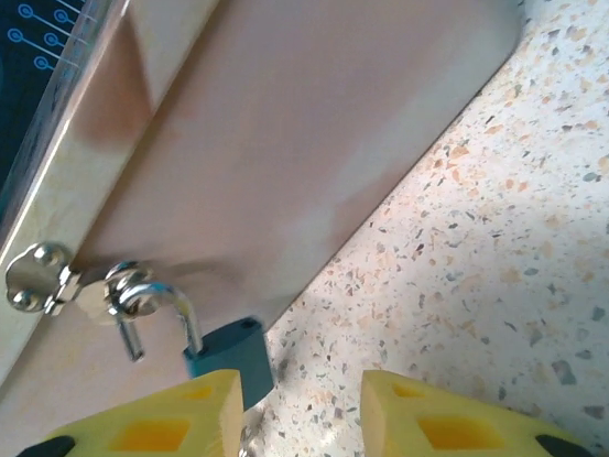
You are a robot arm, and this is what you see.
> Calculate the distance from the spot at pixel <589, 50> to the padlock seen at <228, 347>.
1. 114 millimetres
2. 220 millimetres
1
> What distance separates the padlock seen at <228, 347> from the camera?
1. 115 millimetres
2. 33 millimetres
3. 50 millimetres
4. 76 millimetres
1
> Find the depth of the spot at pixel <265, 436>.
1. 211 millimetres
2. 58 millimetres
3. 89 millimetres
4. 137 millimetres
4
